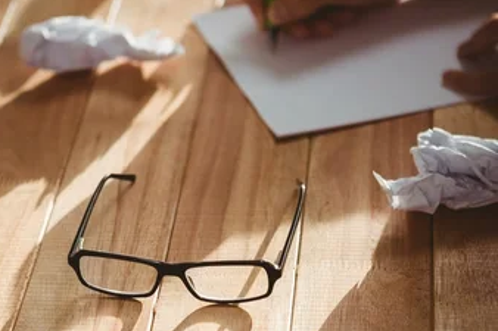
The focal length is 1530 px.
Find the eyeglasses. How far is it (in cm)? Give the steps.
Location: (192, 274)
Edge pixels: (68, 262), (280, 271)
Span in pixels = √((280 - 68)² + (271 - 262)²) = 212 px
True span ≈ 13.6 cm
Depth = focal length · true span / span in pixels = 1530 · 13.6 / 212 = 98.2 cm
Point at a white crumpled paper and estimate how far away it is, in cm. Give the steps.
Location: (89, 44)
Edge pixels: (19, 43), (181, 46)
Span in pixels = √((181 - 19)² + (46 - 43)²) = 162 px
True span ≈ 12.3 cm
Depth = focal length · true span / span in pixels = 1530 · 12.3 / 162 = 116.2 cm
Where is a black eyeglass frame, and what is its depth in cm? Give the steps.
Location: (177, 265)
Edge pixels: (68, 253), (286, 259)
Span in pixels = √((286 - 68)² + (259 - 253)²) = 218 px
True span ≈ 13.6 cm
Depth = focal length · true span / span in pixels = 1530 · 13.6 / 218 = 95.4 cm
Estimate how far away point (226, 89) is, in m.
1.132
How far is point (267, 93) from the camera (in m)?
1.117
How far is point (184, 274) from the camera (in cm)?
95.4
